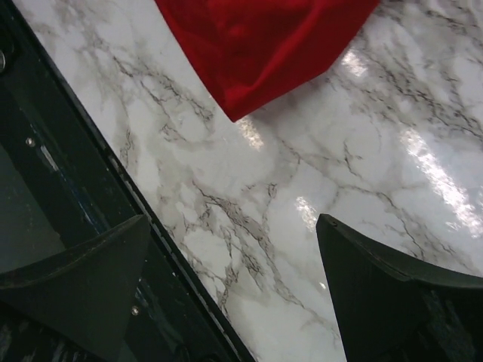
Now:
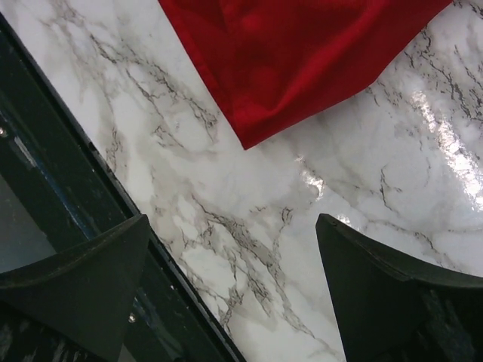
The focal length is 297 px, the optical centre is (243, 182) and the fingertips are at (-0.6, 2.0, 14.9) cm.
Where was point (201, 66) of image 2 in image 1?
[200, 70]
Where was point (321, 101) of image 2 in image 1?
[289, 82]
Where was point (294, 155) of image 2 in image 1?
[275, 137]
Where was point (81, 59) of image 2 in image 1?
[104, 76]
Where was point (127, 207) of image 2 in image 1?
[135, 201]
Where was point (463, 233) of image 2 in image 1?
[414, 188]
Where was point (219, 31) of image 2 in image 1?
[213, 44]
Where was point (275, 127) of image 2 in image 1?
[255, 103]
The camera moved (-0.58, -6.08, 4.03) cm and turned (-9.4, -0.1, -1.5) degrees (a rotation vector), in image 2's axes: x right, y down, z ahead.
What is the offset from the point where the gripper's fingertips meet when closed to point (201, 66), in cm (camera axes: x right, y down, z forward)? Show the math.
In image 1: (200, 70)
Lens distortion: small
With the camera's turn undone = (200, 70) rotated by (9.4, 0.1, 1.5) degrees = (201, 9)
Shift in y = 9 − 66 = -57 px
Pixels from centre = 9 − 182 = -173 px
Depth = (focal length × move down − pixels from centre × move ahead) / shift = (297 × (-6.08) − (-173) × 4.03) / (-57) = (-1805.76 − (-697.19)) / (-57) = -1108.57 / (-57) = 19.4 cm
Right of the camera = (x − centre x) × depth / focal length = (201 − 243) × 19.4 / 297 = -2.7 cm
Down from the camera = (y − centre y) × depth / focal length = (66 − 182) × 19.4 / 297 = -7.6 cm
Offset = (right, down, depth) − fingertips = (-2.7, -7.6, 19.4) − (-0.6, 2.0, 14.9) = (-2.1, -9.6, 4.5) cm
Would closing now pinch that exact spot? no
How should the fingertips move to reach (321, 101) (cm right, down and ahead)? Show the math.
In image 1: (289, 82)
Lens distortion: small
With the camera's turn undone = (289, 82) rotated by (9.4, 0.1, 1.5) degrees = (296, 25)
Shift in y = 25 − 101 = -76 px
Pixels from centre = 25 − 182 = -157 px
Depth = (focal length × move down − pixels from centre × move ahead) / shift = (297 × (-6.08) − (-157) × 4.03) / (-76) = (-1805.76 − (-632.71)) / (-76) = -1173.05 / (-76) = 15.4 cm
Right of the camera = (x − centre x) × depth / focal length = (321 − 243) × 15.4 / 297 = 4.0 cm
Down from the camera = (y − centre y) × depth / focal length = (101 − 182) × 15.4 / 297 = -4.2 cm
Offset = (right, down, depth) − fingertips = (4.0, -4.2, 15.4) − (-0.6, 2.0, 14.9) = (4.6, -6.2, 0.5) cm
Would closing now pinch that exact spot? no
